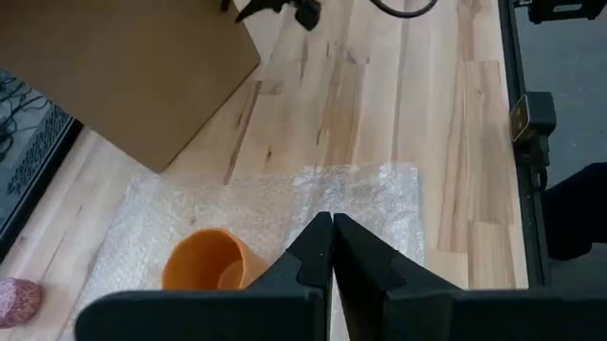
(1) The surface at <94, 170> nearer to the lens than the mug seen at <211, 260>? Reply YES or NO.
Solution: NO
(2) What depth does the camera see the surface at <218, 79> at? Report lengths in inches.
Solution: 19
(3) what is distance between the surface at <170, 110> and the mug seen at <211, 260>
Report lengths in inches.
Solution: 9
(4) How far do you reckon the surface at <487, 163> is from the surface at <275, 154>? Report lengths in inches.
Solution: 11
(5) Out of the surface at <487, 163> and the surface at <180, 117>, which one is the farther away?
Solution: surface at <180, 117>
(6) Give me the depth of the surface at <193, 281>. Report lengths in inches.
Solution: 13
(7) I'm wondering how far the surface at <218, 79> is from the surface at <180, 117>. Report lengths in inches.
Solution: 3
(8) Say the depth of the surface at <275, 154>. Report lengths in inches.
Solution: 18
